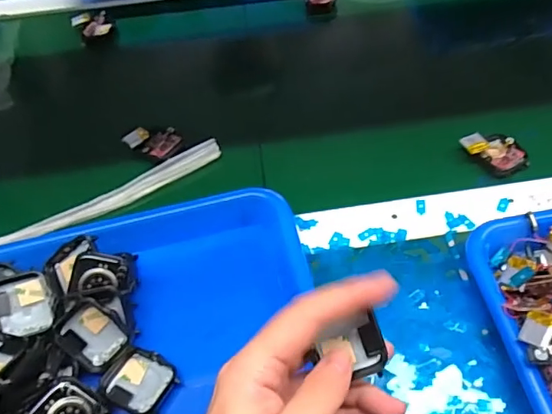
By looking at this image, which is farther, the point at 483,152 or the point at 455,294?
the point at 483,152

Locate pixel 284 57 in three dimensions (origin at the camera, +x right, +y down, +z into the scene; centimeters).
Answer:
(2.4, -33.6, 113.5)

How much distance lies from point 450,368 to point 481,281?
0.063 m

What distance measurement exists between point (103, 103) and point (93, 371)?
2.245m

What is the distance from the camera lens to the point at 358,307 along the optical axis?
0.227 metres

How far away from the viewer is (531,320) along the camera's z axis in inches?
11.25

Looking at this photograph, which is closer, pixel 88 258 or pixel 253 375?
pixel 253 375

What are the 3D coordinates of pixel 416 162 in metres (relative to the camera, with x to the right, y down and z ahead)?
(0.150, -0.046, 0.510)

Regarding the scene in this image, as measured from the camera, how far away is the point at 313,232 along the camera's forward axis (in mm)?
396

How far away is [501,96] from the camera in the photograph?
1.339m

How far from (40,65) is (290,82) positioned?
1.580 meters

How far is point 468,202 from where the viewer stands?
15.70 inches

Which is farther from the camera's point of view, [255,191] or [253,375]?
[255,191]

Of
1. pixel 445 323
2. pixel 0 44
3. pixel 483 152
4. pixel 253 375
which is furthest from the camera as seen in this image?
pixel 0 44

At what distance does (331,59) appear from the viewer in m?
1.177

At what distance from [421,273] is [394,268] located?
20 mm

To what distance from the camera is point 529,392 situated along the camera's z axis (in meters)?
0.277

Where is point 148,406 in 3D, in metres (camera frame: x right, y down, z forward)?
(-0.079, 0.127, 0.314)

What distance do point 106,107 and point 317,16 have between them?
6.468ft

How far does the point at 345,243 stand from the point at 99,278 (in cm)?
18.1

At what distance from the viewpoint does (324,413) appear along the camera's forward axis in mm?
210

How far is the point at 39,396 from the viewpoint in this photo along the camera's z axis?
30.2 cm

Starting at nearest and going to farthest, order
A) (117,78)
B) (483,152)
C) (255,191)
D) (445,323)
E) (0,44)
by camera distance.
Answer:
(445,323), (255,191), (483,152), (0,44), (117,78)
